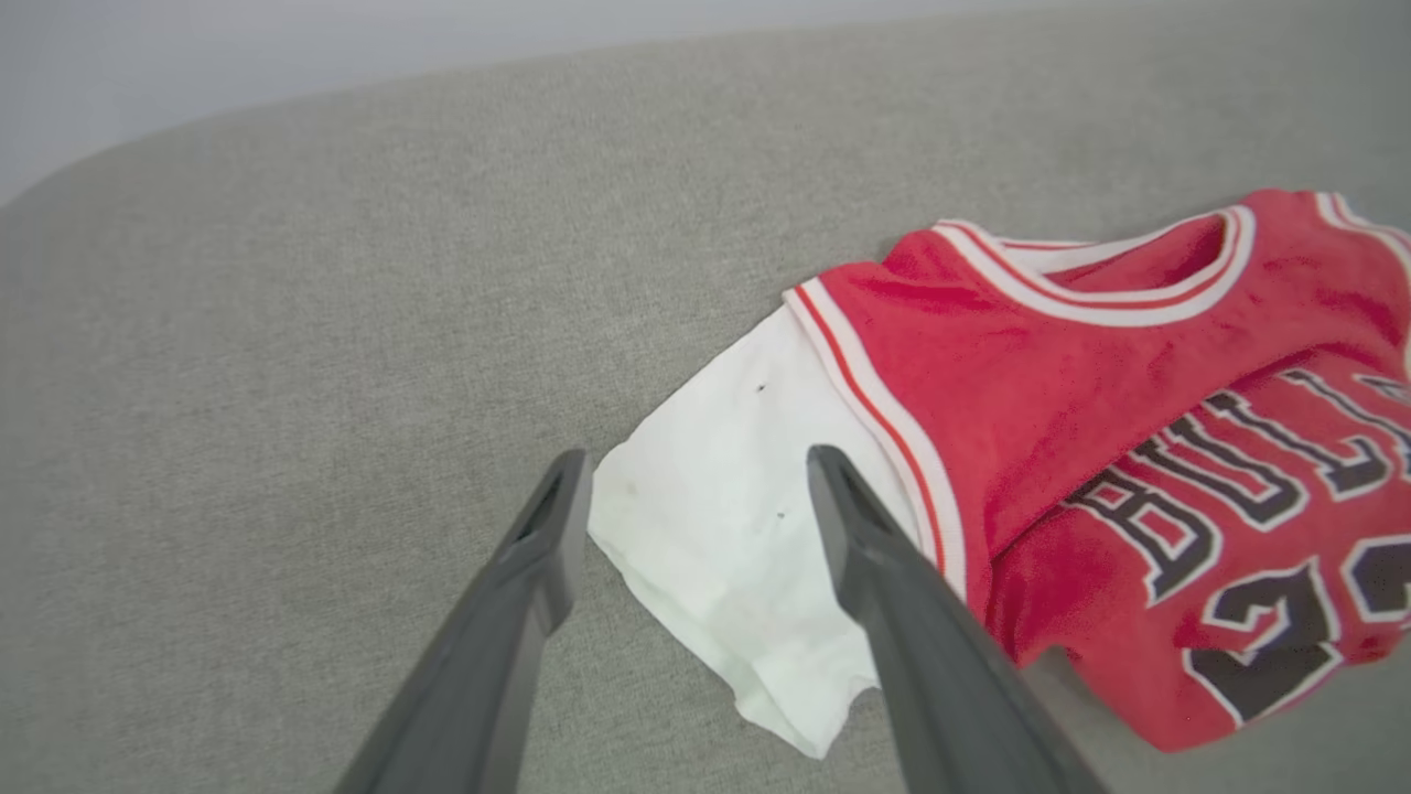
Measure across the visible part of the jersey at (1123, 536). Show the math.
Physical span ~ 19.8 cm
Edges: (1095, 245), (1143, 735)
Span in the image = sqrt((1143 - 1095)**2 + (735 - 245)**2) = 492 px
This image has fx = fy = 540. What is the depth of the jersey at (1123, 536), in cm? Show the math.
Depth = focal length * physical span / span in the image = 540 * 19.8 / 492 = 21.7 cm
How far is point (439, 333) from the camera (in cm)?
22.2
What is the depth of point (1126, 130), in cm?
28.9
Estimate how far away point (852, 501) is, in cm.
8.9
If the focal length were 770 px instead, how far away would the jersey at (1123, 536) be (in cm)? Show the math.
Depth = focal length * physical span / span in the image = 770 * 19.8 / 492 = 31.0 cm
